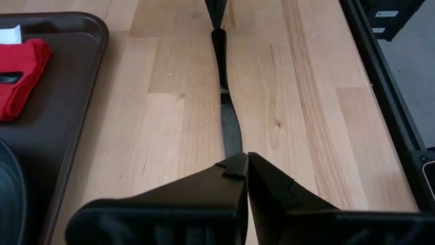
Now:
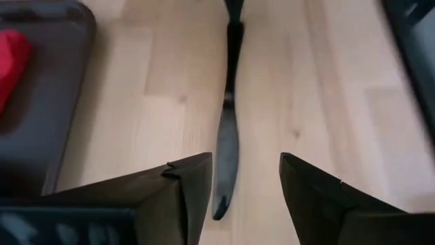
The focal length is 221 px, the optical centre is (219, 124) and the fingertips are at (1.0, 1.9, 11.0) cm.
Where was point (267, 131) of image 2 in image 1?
[255, 121]
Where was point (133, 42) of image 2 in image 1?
[139, 50]
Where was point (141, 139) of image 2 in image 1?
[146, 128]
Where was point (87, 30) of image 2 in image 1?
[101, 41]
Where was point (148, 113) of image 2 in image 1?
[151, 107]
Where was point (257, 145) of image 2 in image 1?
[247, 132]
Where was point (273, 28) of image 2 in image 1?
[258, 38]
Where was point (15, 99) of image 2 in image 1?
[36, 96]
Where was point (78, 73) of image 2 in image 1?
[93, 73]
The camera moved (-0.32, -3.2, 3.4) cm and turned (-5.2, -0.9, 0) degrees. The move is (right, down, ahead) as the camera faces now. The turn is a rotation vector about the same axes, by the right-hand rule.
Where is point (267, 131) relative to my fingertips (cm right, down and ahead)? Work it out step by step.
Match in image 1: (255, 121)
Lens distortion: small
With the camera's turn undone = (255, 121) rotated by (5.2, 0.9, 0) degrees = (259, 101)
Shift in y = 101 - 131 = -30 px
Pixels from centre = 101 - 124 = -23 px
Depth = (focal length · move down - pixels from centre · move ahead) / shift = (221 · (-3.2) - (-23) · 3.4) / (-30) = (-707.2 - (-78.2)) / (-30) = -629 / (-30) = 21.0 cm
Right of the camera = (x - centre x) · depth / focal length = (267 - 219) · 21.0 / 221 = 4.6 cm
Down from the camera = (y - centre y) · depth / focal length = (131 - 124) · 21.0 / 221 = 0.7 cm
From the fingertips = (right, down, depth) - fingertips = (4.6, 0.7, 21.0) - (1.0, 1.9, 11.0) = (3.6, -1.2, 10.0) cm
Between the fingers? no
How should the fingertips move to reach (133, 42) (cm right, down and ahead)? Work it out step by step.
Match in image 1: (139, 50)
Lens distortion: small
With the camera's turn undone = (139, 50) rotated by (5.2, 0.9, 0) degrees = (140, 27)
Shift in y = 27 - 42 = -15 px
Pixels from centre = 27 - 124 = -97 px
Depth = (focal length · move down - pixels from centre · move ahead) / shift = (221 · (-3.2) - (-97) · 3.4) / (-15) = (-707.2 - (-329.8)) / (-15) = -377.4 / (-15) = 25.2 cm
Right of the camera = (x - centre x) · depth / focal length = (133 - 219) · 25.2 / 221 = -9.8 cm
Down from the camera = (y - centre y) · depth / focal length = (42 - 124) · 25.2 / 221 = -9.4 cm
From the fingertips = (right, down, depth) - fingertips = (-9.8, -9.4, 25.2) - (1.0, 1.9, 11.0) = (-10.8, -11.3, 14.2) cm
Between the fingers? no
